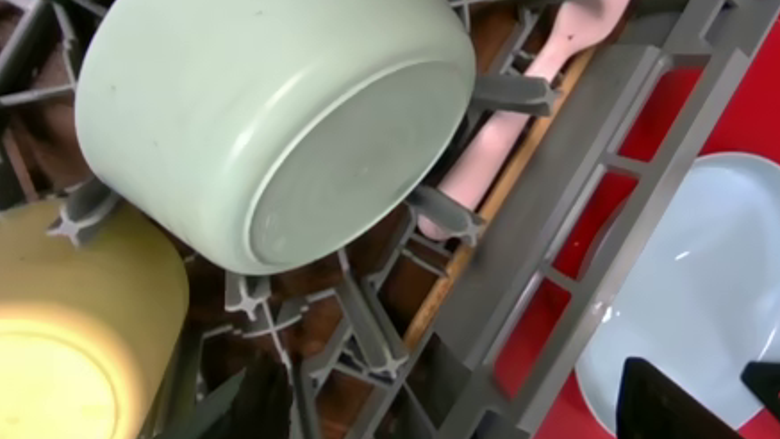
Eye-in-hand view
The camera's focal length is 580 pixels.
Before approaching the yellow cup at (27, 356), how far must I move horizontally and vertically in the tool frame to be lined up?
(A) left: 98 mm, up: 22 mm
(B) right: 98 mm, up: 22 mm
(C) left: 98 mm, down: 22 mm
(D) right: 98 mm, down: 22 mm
(C) left: 98 mm, down: 22 mm
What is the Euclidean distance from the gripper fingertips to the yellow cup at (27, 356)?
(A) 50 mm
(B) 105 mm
(B) 105 mm
